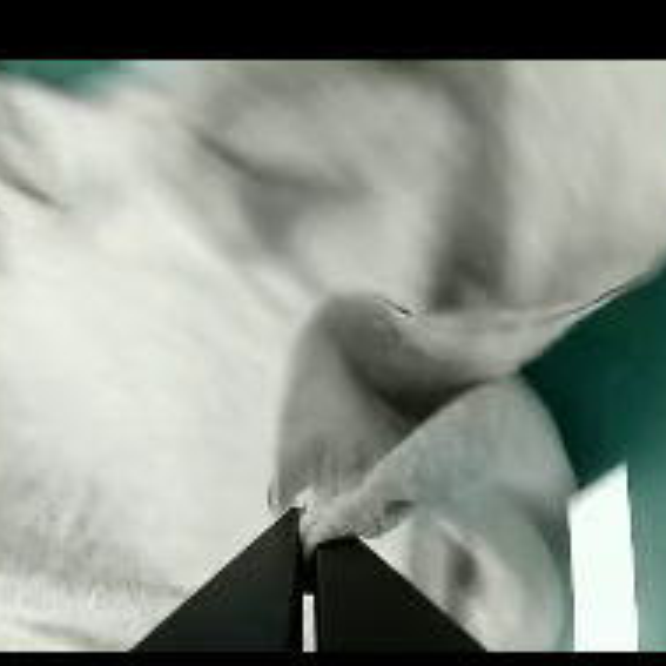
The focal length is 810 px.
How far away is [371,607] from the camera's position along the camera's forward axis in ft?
0.38

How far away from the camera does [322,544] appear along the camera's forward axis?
5.57 inches

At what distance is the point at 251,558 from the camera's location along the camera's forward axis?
0.13 meters

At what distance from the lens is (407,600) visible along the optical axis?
117 mm

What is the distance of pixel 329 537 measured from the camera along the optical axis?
14.4 cm

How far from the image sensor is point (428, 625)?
0.11 m

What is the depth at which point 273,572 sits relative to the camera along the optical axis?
0.13 m

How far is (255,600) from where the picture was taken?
117 mm

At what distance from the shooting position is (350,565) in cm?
13.1
